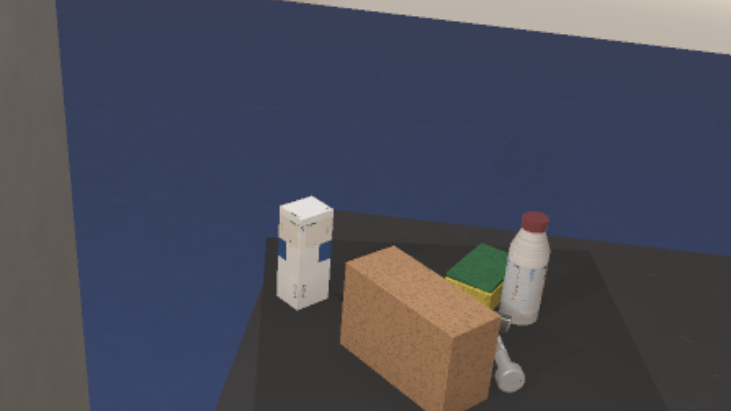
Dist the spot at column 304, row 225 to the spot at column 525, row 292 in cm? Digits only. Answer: 26.9
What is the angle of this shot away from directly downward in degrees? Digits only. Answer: 63
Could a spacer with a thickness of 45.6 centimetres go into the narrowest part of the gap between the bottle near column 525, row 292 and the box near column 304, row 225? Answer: no
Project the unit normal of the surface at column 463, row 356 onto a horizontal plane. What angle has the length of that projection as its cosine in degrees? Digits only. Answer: 0
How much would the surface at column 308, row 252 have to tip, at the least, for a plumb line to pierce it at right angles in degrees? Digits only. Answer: 90
